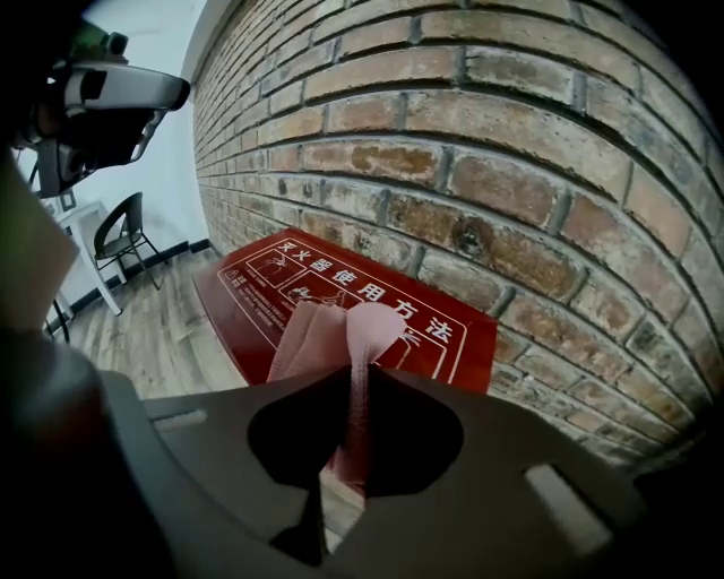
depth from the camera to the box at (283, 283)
18.2 cm.
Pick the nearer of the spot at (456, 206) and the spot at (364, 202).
The spot at (456, 206) is closest.
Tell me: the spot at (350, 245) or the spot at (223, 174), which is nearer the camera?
Pretty sure it's the spot at (350, 245).
